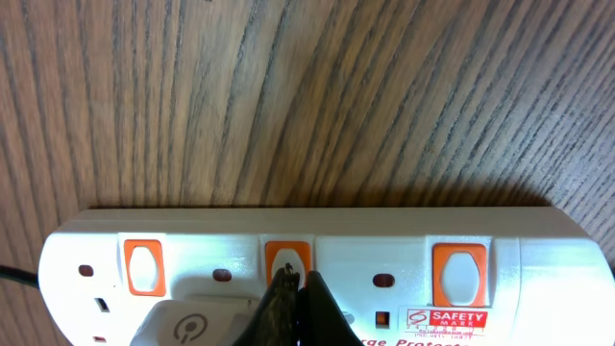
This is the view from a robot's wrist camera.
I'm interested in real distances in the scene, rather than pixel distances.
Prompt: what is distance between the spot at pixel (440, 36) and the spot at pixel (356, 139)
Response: 4.0 cm

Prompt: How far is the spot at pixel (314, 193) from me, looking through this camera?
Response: 11.8 cm

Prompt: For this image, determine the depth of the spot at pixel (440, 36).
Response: 9.0 cm

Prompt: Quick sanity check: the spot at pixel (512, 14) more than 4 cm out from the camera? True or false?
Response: True

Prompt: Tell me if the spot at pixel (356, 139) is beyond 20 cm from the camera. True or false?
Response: False

